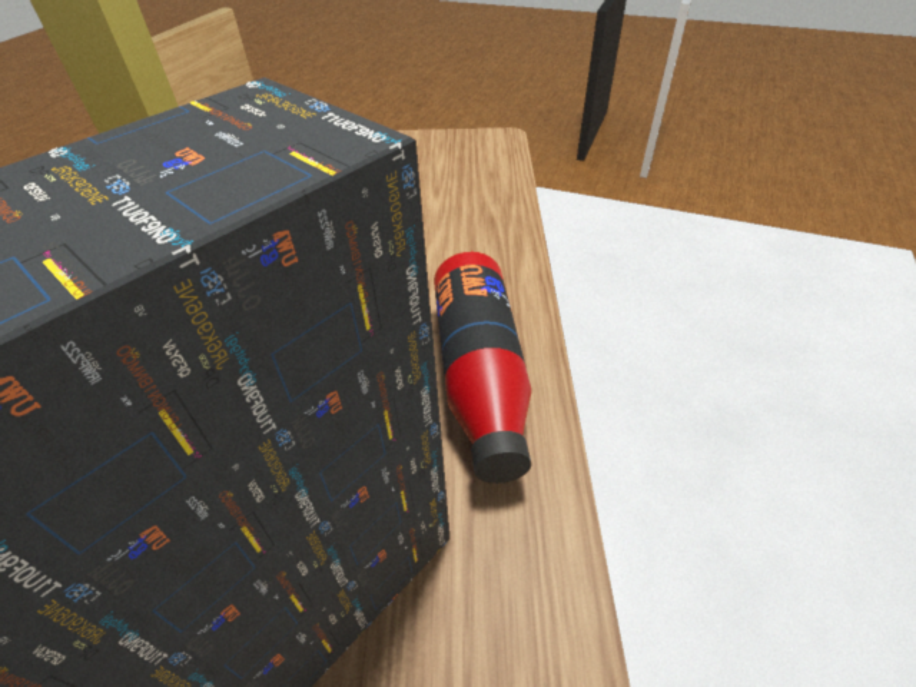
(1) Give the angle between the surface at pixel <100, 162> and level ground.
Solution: 0°
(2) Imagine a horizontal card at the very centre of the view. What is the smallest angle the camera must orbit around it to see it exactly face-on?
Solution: 44°
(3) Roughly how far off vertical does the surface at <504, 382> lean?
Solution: 63°
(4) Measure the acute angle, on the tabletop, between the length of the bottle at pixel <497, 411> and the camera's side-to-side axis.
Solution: 84°
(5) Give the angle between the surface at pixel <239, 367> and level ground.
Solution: 90°
